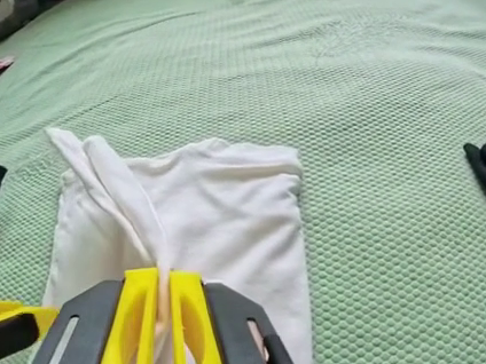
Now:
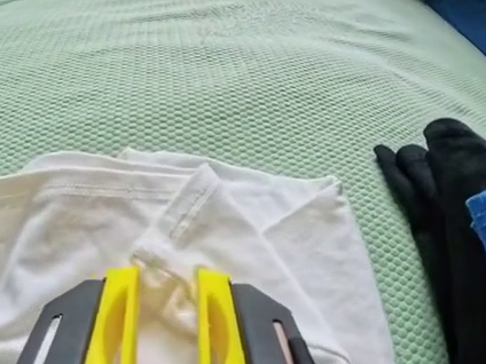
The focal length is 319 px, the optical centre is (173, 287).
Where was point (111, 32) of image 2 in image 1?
[239, 58]
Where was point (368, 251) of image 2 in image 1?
[461, 228]
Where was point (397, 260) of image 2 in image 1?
[483, 234]
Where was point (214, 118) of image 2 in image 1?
[339, 130]
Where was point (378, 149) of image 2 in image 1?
[466, 147]
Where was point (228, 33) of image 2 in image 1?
[335, 52]
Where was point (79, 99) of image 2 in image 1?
[231, 118]
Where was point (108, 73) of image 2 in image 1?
[248, 96]
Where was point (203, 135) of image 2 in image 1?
[332, 144]
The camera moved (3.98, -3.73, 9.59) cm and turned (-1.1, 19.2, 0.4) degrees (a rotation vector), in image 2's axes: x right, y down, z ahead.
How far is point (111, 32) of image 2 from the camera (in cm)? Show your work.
Match in image 1: (239, 58)
Lens distortion: too large to triangulate
Depth: about 35.8 cm
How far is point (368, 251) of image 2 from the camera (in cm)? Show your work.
Match in image 1: (461, 228)
Lens distortion: too large to triangulate
Depth: about 22.1 cm
